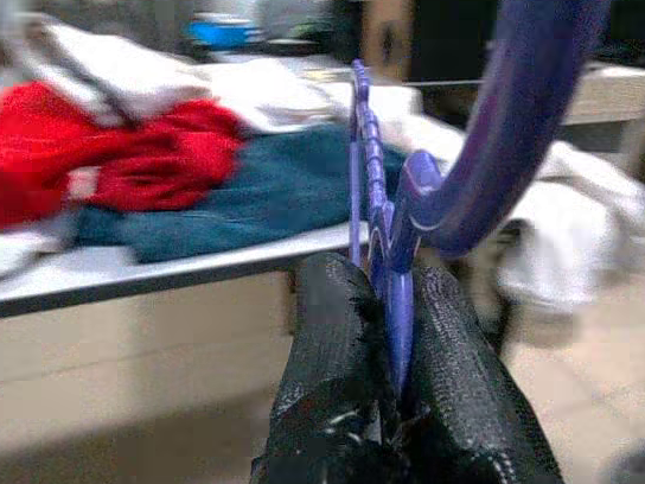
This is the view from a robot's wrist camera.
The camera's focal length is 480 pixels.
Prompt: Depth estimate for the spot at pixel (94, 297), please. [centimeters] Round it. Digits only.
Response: 38

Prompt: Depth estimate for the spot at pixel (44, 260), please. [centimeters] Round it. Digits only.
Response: 41

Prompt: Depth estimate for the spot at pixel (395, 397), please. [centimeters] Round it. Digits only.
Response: 6

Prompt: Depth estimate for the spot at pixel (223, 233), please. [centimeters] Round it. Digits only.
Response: 42

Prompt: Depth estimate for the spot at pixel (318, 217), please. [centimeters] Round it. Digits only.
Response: 46

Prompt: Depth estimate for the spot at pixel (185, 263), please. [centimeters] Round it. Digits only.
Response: 41

